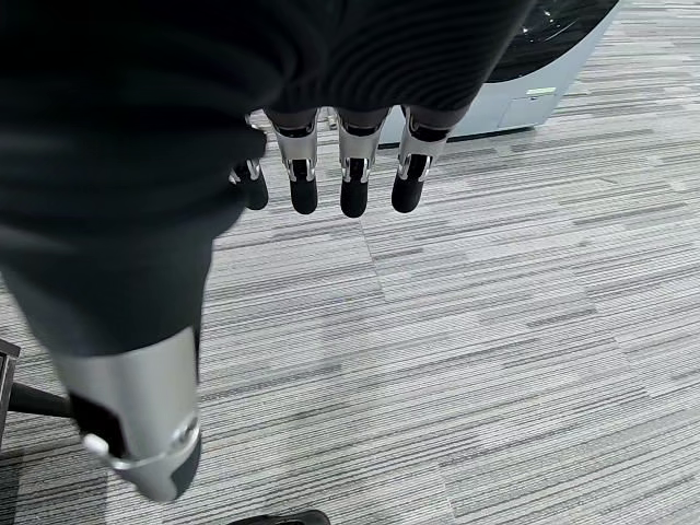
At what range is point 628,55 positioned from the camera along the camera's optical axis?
4.138 ft

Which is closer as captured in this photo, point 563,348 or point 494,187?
point 563,348

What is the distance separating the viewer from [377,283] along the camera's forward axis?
750mm

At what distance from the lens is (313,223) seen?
0.82 metres

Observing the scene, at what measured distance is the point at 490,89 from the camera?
851 millimetres

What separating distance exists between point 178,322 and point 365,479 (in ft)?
1.92

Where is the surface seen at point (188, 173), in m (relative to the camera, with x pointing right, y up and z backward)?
(-0.030, 0.022, -0.071)

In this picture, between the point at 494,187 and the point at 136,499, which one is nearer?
the point at 136,499

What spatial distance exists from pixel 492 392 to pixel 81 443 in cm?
73.0

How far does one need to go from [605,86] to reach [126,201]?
1581mm

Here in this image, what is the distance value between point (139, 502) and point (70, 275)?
0.64 m

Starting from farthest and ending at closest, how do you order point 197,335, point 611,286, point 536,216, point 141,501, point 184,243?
point 536,216 > point 611,286 > point 141,501 > point 197,335 > point 184,243

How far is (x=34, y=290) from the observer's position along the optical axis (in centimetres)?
7.4

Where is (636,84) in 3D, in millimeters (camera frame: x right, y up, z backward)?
(1049, 678, -1170)

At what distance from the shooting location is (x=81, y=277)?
2.93 inches

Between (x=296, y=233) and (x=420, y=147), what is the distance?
0.65m

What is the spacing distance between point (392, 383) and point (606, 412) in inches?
15.91

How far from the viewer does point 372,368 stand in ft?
2.17

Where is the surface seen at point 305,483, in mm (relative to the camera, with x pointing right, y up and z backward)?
(-43, -332, -567)

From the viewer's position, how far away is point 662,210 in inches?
35.32

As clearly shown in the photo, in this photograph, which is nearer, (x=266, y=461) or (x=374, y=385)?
(x=266, y=461)

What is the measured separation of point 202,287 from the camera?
0.315 ft

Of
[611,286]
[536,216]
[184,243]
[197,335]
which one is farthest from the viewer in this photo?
[536,216]
